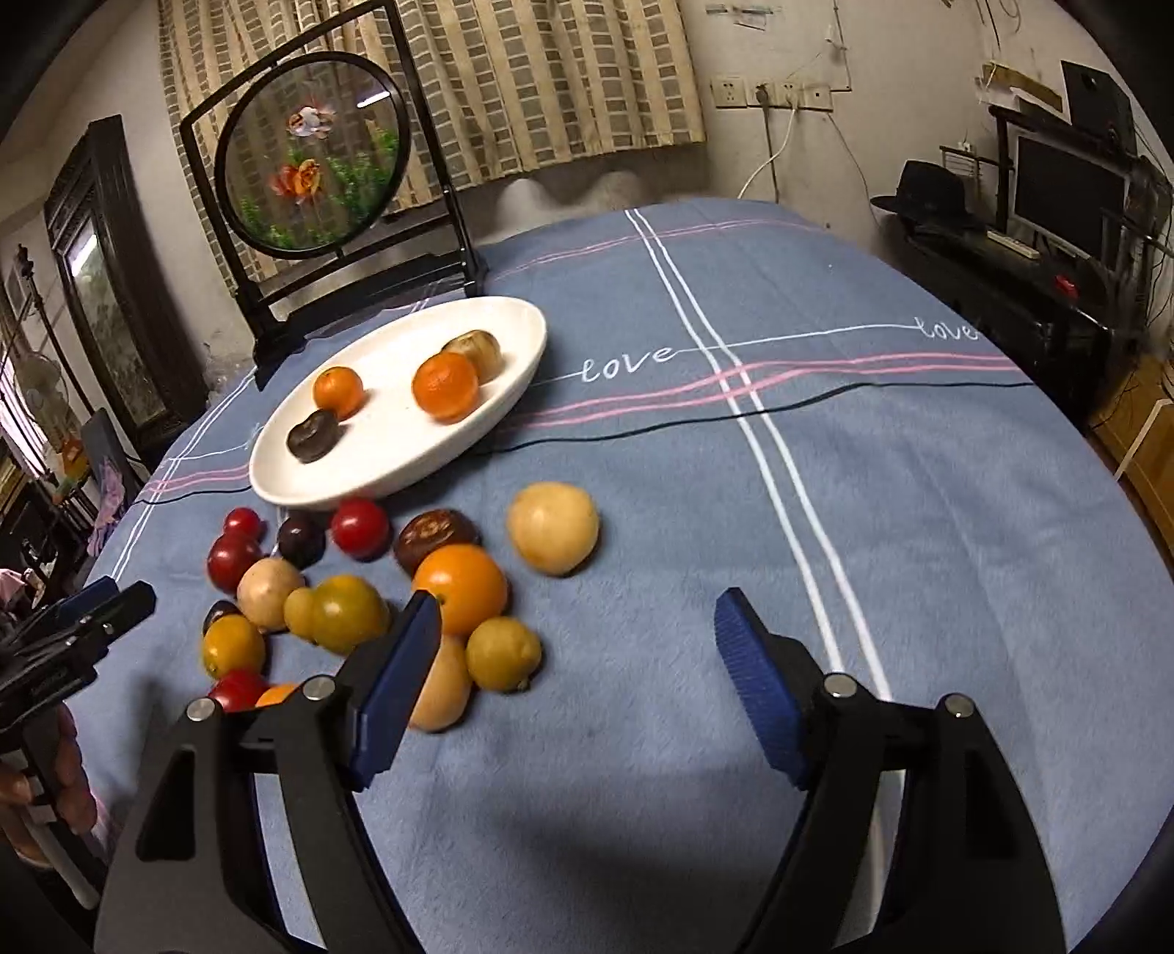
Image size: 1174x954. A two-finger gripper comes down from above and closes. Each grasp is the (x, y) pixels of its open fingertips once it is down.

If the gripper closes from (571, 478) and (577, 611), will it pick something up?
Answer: Yes

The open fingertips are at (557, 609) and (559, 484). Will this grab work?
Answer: Yes

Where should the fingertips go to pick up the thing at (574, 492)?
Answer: [[555, 622], [585, 473]]

